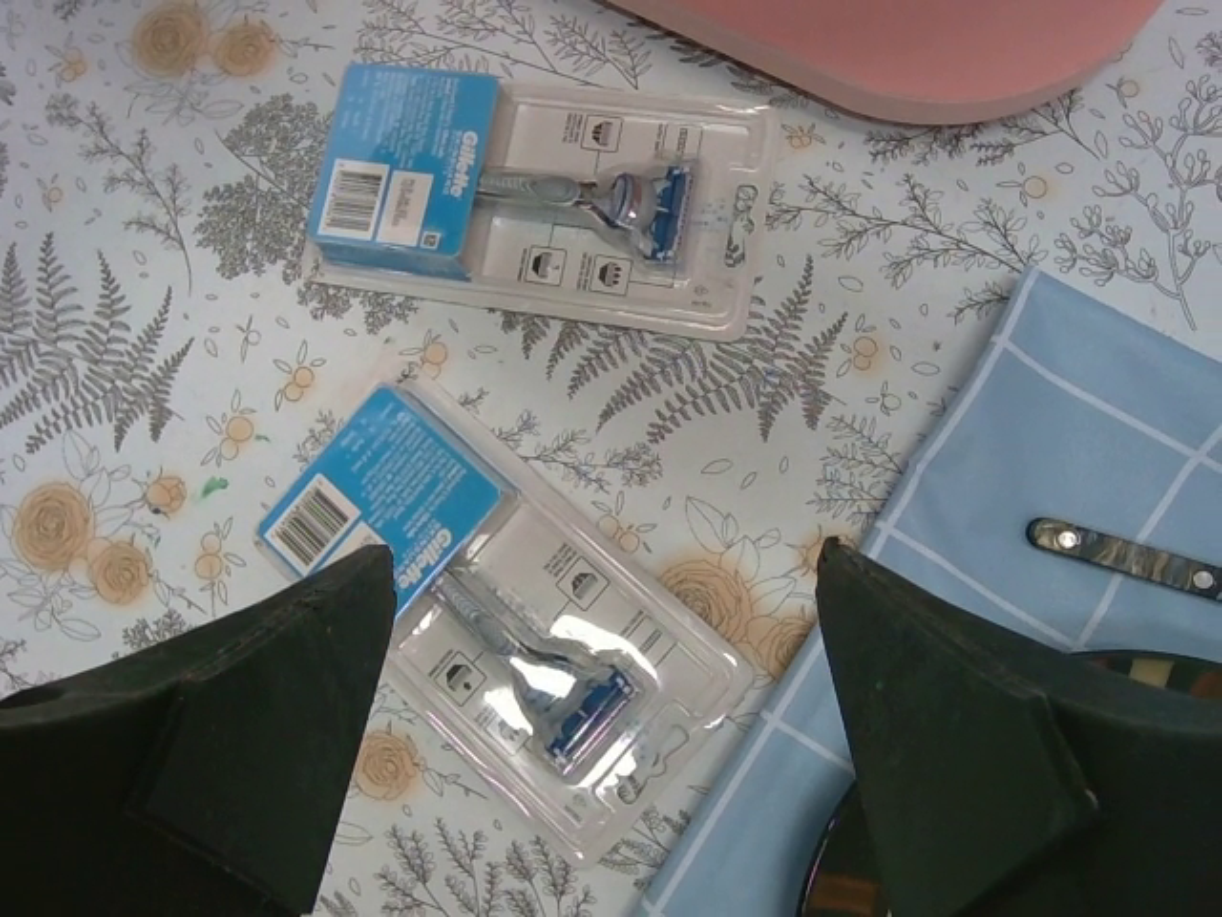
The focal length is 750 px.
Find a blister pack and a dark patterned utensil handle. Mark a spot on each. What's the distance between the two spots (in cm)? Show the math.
Blister pack: at (548, 658), depth ≈ 29.1 cm
Dark patterned utensil handle: at (1066, 539), depth ≈ 27.0 cm
Gap across the image ≈ 19.5 cm
Depth gap = 29.1 - 27.0 = 2.1 cm
Total distance = √(gap across the image² + depth gap²) = √(19.5² + 2.1²) = 19.6 cm
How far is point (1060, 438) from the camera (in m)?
0.275
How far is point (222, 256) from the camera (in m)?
0.340
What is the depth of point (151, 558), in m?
0.327
